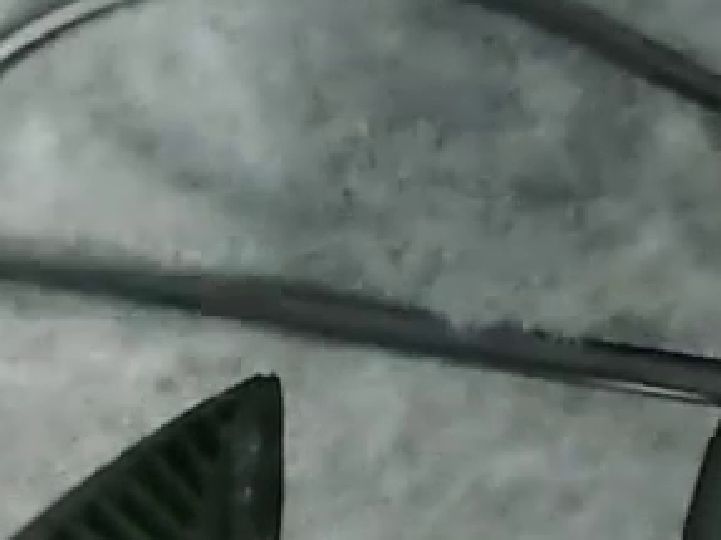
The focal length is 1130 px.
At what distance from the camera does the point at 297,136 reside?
12.1cm

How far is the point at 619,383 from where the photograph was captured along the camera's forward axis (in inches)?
5.05

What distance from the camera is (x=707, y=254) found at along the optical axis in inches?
4.91

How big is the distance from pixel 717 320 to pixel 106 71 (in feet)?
0.239

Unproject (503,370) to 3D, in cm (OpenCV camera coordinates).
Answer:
(1.7, 1.2, 13.0)

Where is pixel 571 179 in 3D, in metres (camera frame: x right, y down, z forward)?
(0.023, -0.010, 0.122)

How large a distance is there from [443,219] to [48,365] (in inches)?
1.95

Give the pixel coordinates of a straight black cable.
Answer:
(563, 357)

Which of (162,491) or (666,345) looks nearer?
(162,491)

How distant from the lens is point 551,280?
4.99 inches

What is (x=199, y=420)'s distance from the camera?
0.377ft

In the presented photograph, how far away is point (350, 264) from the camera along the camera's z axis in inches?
5.00

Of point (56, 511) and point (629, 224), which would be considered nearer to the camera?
point (56, 511)

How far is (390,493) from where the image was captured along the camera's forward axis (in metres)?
0.140

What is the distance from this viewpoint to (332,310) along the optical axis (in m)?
0.128

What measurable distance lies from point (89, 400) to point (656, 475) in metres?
0.069

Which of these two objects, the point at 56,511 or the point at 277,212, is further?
the point at 277,212

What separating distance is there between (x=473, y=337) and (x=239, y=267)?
28 mm
